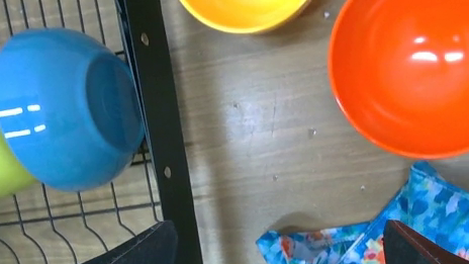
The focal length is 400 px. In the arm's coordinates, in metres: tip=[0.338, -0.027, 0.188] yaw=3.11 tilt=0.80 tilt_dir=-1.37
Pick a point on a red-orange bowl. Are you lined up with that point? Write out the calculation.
Red-orange bowl: at (435, 49)
Going straight down, the gripper lands at: (336, 181)
Error right in the picture ≈ 0.067 m
Error up in the picture ≈ 0.086 m
Picture right, in the arm's axes = (cos(yaw), sin(yaw)) = (cos(3.11), sin(3.11)) = (-1.000, 0.032)
Picture up, in the arm's axes = (-sin(yaw), cos(yaw)) = (-0.032, -1.000)
Move = error right × picture right + error up × picture up = 0.067 × (-1.000, 0.032) + 0.086 × (-0.032, -1.000) = (-0.070, -0.084) m
Goal = tip + move = (0.338, -0.027) + (-0.070, -0.084) = (0.268, -0.111) m
Distance to move = √((-0.070)² + (-0.084)²) = 0.109 m
Lined up (within 0.02 m)? 0.109 ≥ 0.02, so no
